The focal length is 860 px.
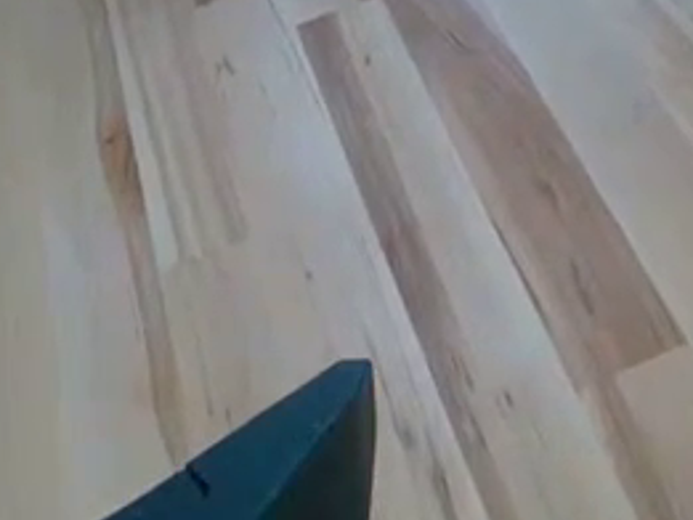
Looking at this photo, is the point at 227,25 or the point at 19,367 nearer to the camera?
the point at 19,367

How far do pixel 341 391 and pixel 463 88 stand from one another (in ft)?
1.002

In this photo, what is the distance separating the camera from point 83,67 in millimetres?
450

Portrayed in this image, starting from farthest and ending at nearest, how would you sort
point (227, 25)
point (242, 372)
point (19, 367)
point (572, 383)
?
point (227, 25)
point (19, 367)
point (242, 372)
point (572, 383)

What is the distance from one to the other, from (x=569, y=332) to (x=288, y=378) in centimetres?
10.5

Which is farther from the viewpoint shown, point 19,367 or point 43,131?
point 43,131

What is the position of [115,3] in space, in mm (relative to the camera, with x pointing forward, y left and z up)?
(473, 118, 135)

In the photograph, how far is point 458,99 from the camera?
14.88 inches

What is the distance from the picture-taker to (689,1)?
0.375 metres

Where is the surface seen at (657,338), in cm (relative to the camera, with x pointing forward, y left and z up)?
(29.4, -11.1, -2.8)

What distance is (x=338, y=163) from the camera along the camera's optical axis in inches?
14.77

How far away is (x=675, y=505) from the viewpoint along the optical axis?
0.262 metres

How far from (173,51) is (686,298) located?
10.89 inches

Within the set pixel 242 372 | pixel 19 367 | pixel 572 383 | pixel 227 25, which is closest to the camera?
pixel 572 383

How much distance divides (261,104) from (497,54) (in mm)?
111

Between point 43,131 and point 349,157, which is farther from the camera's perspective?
point 43,131

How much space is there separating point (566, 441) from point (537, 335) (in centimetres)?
4.2

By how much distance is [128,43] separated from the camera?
0.453 meters

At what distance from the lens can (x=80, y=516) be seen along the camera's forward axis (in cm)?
31.9

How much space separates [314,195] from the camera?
1.212 ft

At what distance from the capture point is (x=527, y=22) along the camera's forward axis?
0.393 meters

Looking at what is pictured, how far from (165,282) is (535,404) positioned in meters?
0.159

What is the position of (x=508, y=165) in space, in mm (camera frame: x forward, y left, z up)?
(352, -68, 39)
